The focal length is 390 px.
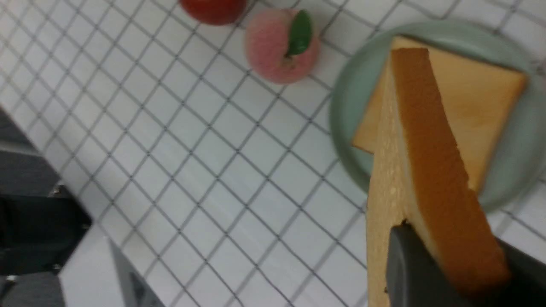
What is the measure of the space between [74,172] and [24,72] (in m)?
0.227

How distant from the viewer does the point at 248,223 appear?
1.441 feet

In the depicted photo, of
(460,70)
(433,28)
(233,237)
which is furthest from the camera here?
(233,237)

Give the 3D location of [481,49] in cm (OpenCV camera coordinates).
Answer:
(18.0, -10.0, 34.9)

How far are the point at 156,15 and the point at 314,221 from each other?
371mm

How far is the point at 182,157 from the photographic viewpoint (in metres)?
0.491

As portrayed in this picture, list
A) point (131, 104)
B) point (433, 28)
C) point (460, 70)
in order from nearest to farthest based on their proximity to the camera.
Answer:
1. point (460, 70)
2. point (433, 28)
3. point (131, 104)

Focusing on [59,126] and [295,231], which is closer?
[295,231]

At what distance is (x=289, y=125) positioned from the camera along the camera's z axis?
437mm

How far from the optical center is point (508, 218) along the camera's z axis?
1.113ft

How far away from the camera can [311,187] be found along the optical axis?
0.414 meters

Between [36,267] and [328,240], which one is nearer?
[328,240]

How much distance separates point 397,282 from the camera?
0.085 meters

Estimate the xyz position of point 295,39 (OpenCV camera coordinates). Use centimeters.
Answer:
(1.4, -11.8, 37.6)

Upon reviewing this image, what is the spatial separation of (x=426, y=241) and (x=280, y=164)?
0.338 meters

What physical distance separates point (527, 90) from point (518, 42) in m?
0.048

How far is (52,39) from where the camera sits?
24.81 inches

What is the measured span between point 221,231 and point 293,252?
0.093 metres

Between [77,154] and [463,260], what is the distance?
0.586 metres

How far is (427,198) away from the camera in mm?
104

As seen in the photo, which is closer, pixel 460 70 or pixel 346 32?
pixel 460 70

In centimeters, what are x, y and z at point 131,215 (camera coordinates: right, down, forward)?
(-19.7, 7.2, 51.0)

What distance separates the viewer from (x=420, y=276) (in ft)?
0.272
